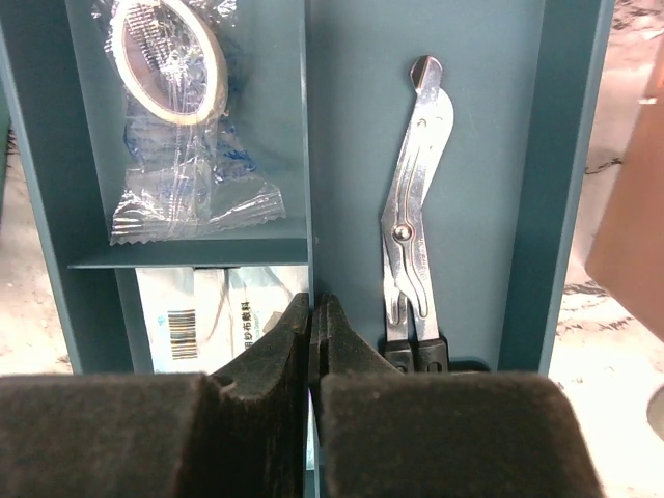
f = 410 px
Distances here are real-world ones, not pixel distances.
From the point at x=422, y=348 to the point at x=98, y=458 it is 143 mm.
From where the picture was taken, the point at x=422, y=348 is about 161 mm away.
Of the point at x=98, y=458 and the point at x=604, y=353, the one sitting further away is the point at x=604, y=353.
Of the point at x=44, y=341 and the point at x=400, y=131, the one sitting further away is the point at x=44, y=341.
